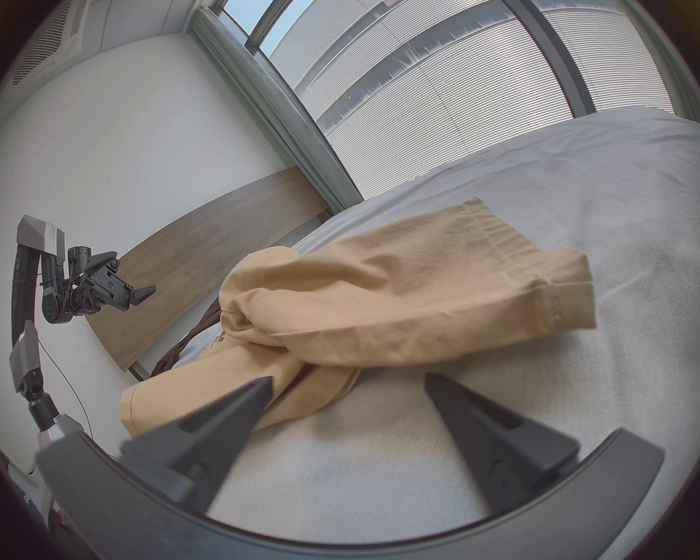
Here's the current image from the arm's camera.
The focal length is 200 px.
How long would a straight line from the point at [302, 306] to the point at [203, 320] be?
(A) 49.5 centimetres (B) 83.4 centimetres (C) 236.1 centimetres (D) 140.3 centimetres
A
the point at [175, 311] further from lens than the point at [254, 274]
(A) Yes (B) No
A
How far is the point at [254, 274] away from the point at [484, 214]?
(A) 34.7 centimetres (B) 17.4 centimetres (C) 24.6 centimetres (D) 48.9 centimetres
C
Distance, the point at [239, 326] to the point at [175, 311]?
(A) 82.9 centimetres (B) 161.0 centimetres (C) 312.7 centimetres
A
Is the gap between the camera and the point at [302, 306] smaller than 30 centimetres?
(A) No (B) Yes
B
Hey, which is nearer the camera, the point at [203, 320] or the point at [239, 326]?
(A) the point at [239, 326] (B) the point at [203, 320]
A
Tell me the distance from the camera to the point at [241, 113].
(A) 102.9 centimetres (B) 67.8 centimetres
A
